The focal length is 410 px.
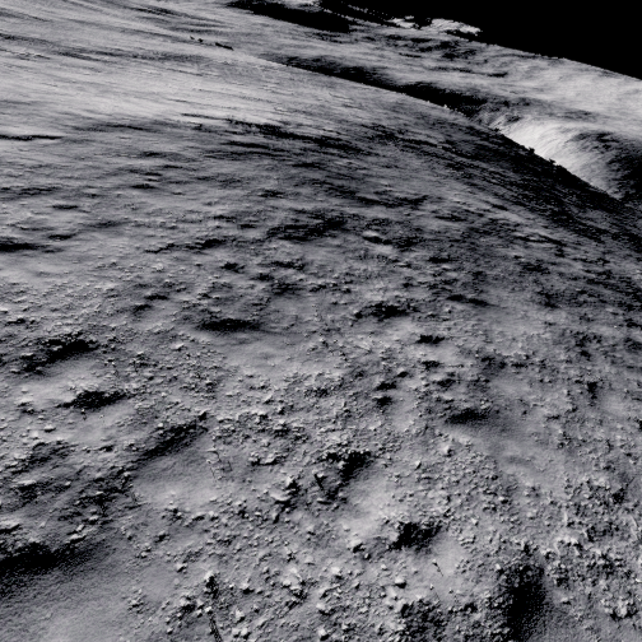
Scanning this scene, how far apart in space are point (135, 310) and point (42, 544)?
3683 millimetres

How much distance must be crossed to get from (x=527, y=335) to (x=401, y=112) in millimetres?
28349

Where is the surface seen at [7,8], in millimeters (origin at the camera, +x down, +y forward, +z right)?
(-27434, 34866, -27628)

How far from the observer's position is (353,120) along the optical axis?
25.3 meters

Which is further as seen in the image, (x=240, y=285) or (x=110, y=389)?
(x=240, y=285)

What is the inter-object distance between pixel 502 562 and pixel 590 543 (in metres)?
1.42

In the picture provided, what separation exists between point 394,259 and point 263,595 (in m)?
8.48

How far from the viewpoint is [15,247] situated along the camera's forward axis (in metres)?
7.03

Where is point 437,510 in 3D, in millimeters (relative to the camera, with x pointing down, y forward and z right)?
(2242, 4857, 1364)

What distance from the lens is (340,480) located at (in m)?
4.83

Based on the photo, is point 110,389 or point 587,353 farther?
point 587,353

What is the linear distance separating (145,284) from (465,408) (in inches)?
226

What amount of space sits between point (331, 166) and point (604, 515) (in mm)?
14142

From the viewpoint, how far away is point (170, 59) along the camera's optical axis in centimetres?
3048

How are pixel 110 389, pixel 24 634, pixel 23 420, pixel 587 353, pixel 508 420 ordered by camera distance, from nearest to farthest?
pixel 24 634 < pixel 23 420 < pixel 110 389 < pixel 508 420 < pixel 587 353

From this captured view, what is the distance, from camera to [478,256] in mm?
12602

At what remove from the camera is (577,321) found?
35.8ft

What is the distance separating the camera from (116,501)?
3.96 m

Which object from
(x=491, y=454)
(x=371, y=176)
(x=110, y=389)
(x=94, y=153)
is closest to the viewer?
(x=110, y=389)

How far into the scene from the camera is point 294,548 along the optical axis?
4047mm

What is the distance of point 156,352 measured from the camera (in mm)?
5801

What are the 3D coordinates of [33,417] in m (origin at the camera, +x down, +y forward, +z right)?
(1.11, 4.46, -3.31)

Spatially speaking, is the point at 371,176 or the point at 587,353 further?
the point at 371,176
